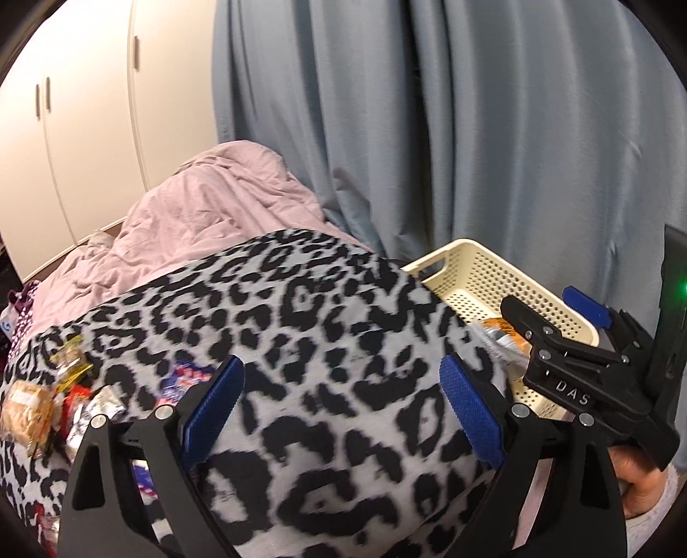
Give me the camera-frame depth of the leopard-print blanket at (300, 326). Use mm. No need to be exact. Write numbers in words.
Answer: Two hundred forty-three millimetres.
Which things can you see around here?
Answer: I can see a bed with a leopard-print cover, a pink duvet, some small packets, a basket, curtains, white cupboards and black grippers.
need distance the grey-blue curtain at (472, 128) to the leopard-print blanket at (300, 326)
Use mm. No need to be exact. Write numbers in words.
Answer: Three hundred sixty-two millimetres.
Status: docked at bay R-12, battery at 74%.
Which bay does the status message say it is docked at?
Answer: It is docked at bay R-12.
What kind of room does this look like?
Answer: A bedroom
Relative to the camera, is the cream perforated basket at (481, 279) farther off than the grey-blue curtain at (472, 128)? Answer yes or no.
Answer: Yes.
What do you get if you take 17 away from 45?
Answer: 28
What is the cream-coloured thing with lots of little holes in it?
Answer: It is a plastic basket.
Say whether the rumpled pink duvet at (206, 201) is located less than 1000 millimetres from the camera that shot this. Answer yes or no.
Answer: Yes.
